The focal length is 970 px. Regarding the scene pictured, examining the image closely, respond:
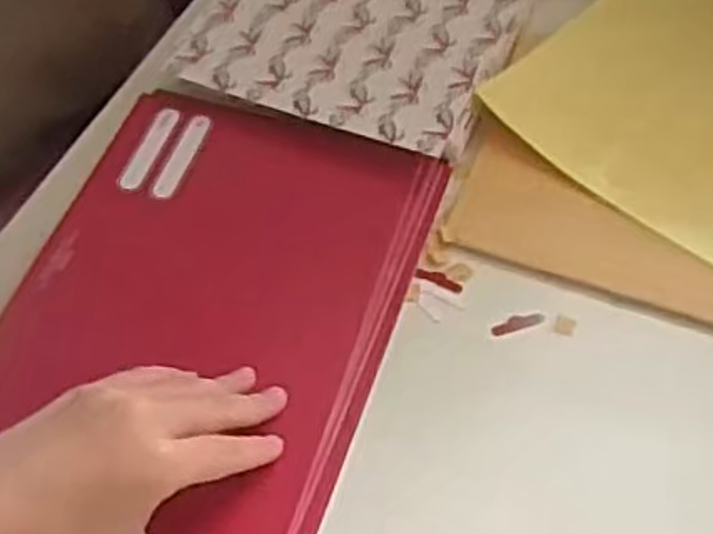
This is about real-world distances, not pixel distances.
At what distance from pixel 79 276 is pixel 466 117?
232mm

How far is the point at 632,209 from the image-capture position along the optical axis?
0.55 metres

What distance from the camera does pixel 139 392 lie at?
394 mm

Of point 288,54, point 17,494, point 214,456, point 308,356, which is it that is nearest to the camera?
point 17,494

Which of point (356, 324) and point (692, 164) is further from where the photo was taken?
point (692, 164)

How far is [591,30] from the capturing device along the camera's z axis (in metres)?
0.62

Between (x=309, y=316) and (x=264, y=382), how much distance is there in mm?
44

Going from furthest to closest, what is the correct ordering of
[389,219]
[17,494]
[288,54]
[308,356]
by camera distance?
1. [288,54]
2. [389,219]
3. [308,356]
4. [17,494]

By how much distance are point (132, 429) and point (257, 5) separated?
0.33m

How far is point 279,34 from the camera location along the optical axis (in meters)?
0.59

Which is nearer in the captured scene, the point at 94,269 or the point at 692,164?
the point at 94,269

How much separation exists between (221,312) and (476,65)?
21.6 cm

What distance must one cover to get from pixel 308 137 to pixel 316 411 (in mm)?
169

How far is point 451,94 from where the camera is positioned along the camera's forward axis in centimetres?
55.8

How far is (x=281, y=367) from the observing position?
464 mm

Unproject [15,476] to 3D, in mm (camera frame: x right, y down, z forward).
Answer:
(-126, 78, 357)

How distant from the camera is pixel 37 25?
834mm

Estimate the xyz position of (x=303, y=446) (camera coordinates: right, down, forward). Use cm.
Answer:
(-2.4, 8.1, 44.2)

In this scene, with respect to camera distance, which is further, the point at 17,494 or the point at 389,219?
the point at 389,219

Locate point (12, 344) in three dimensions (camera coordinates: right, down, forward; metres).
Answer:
(-0.169, 0.038, 0.474)

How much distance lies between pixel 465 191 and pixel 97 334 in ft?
0.70

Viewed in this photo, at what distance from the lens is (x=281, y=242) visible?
51.4 cm

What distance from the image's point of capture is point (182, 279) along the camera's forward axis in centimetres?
50.2
